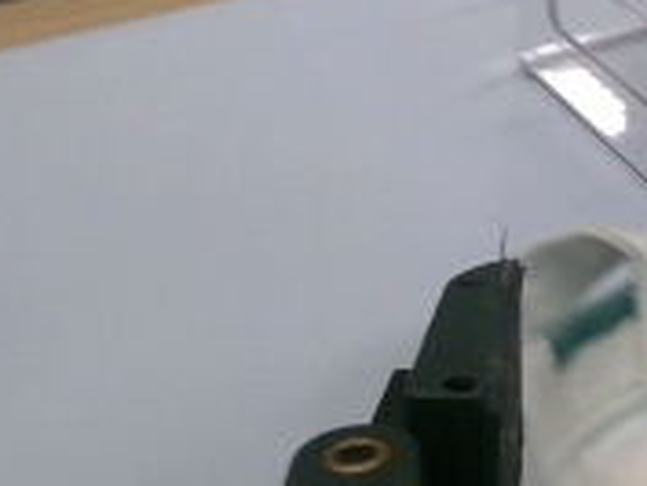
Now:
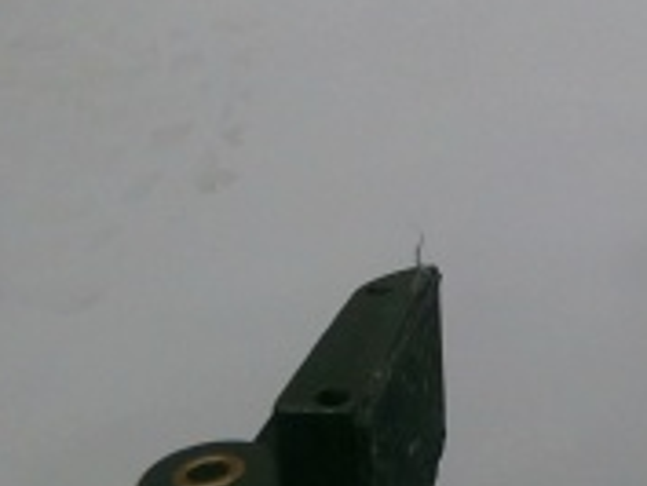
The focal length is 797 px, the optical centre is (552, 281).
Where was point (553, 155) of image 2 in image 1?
[258, 283]
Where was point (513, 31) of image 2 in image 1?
[238, 153]
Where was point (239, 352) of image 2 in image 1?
out of view
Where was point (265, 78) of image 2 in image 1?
out of view
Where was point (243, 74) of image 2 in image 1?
out of view
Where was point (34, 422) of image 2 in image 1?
out of view
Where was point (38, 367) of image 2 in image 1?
out of view
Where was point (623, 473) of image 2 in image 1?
out of view
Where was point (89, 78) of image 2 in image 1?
out of view
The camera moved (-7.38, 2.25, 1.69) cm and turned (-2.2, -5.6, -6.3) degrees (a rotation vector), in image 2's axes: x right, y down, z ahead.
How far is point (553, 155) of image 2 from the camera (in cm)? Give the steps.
In image 1: (258, 283)
Lens distortion: small
With the camera's turn undone = (258, 283) rotated by (2.2, 5.6, 6.3) degrees = (346, 226)
Shift in x = 346 − 553 = -207 px
Pixels from centre = 346 − 552 = -206 px
Depth = (focal length × move right − pixels from centre × move ahead) / shift = (797 × (-7.38) − (-206) × 1.69) / (-207) = (-5881.86 − (-348.14)) / (-207) = -5533.72 / (-207) = 26.7 cm
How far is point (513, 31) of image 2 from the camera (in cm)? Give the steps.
In image 1: (238, 153)
Lens distortion: small
With the camera's turn undone = (238, 153) rotated by (2.2, 5.6, 6.3) degrees = (340, 97)
Shift in x = 340 − 513 = -173 px
Pixels from centre = 340 − 552 = -212 px
Depth = (focal length × move right − pixels from centre × move ahead) / shift = (797 × (-7.38) − (-212) × 1.69) / (-173) = (-5881.86 − (-358.28)) / (-173) = -5523.58 / (-173) = 31.9 cm
